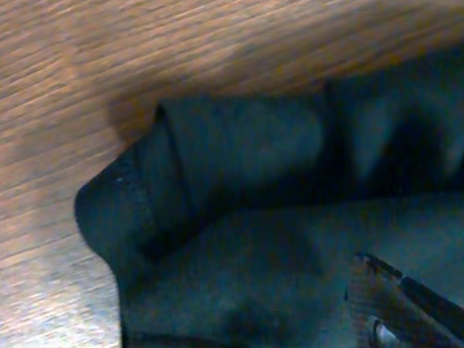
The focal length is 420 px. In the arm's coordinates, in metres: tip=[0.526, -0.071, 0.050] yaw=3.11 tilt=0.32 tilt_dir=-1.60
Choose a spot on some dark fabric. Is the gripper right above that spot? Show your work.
Dark fabric: pixel (411, 166)
Going straight down, the gripper lands at: (170, 211)
Error right in the image ≈ 0.081 m
Error up in the image ≈ 0.016 m
Image right, in the arm's axes = (cos(yaw), sin(yaw)) = (cos(3.11), sin(3.11)) = (-1.000, 0.032)
Image up, in the arm's axes = (-sin(yaw), cos(yaw)) = (-0.032, -1.000)
Move = error right × image right + error up × image up = 0.081 × (-1.000, 0.032) + 0.016 × (-0.032, -1.000) = (-0.082, -0.013) m
New position = tip + move = (0.526, -0.071) + (-0.082, -0.013) = (0.444, -0.084) m
Distance to move = √((-0.082)² + (-0.013)²) = 0.083 m
Lined up (within 0.02 m)? 0.083 ≥ 0.02, so no
